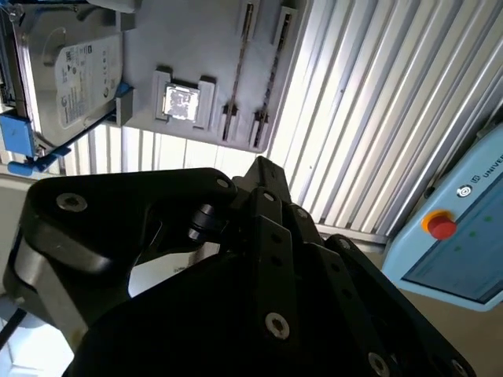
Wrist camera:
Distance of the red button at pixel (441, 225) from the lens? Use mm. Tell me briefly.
The camera is separated from the red button at pixel (441, 225) by 370 millimeters.
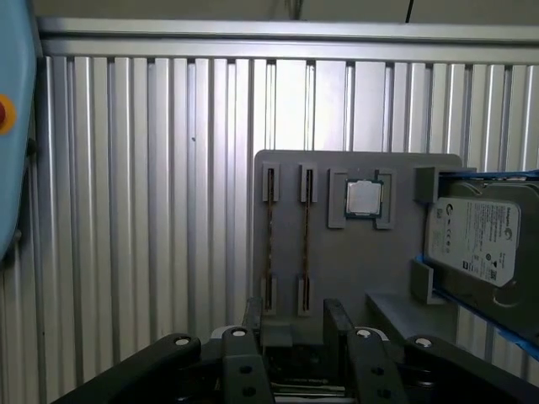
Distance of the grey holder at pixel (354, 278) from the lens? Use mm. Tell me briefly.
The camera is separated from the grey holder at pixel (354, 278) by 336 millimeters.
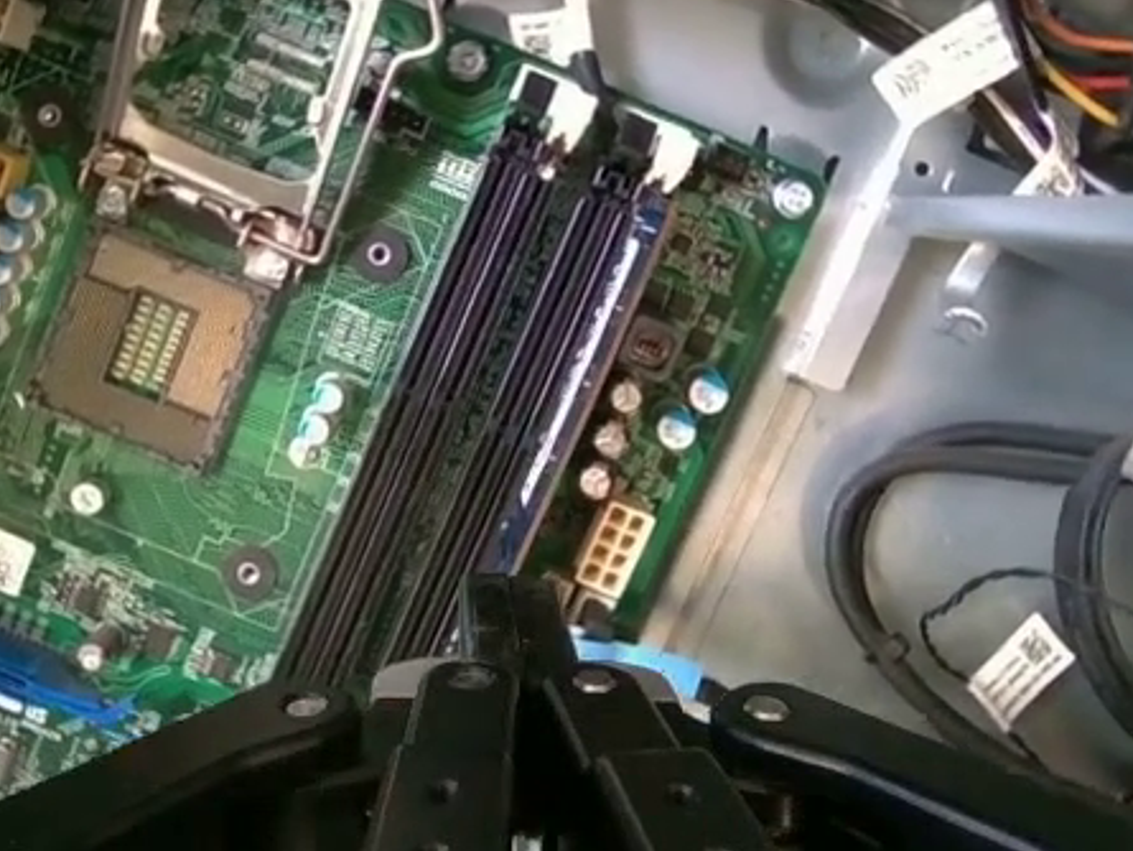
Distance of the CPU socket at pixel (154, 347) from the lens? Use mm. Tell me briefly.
The camera is separated from the CPU socket at pixel (154, 347) by 214 millimeters.
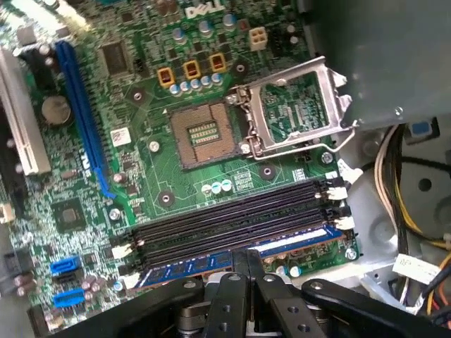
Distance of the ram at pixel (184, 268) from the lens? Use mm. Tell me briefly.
The camera is separated from the ram at pixel (184, 268) by 180 millimeters.
